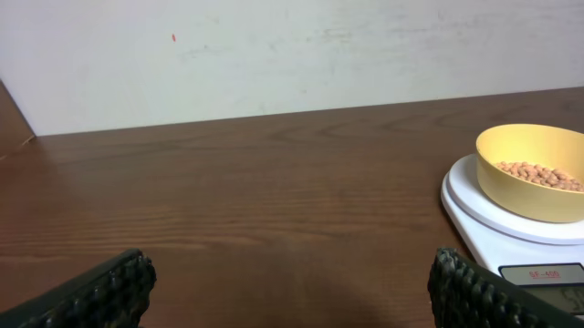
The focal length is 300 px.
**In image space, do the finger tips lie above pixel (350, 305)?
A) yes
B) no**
A

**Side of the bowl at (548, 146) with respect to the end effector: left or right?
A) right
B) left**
A

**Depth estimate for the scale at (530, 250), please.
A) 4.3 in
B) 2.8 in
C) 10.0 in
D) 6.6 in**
C

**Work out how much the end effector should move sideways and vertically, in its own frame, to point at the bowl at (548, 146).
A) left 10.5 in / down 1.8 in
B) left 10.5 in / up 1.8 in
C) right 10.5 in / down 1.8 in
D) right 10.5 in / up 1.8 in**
C

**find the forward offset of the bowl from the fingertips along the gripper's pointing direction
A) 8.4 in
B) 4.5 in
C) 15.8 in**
A

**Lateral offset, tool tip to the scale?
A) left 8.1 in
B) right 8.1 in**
B

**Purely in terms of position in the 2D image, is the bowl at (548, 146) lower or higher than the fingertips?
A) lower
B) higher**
B

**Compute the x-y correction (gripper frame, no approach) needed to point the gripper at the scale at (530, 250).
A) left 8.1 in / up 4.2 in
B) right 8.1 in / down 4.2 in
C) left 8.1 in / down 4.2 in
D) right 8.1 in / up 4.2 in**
B

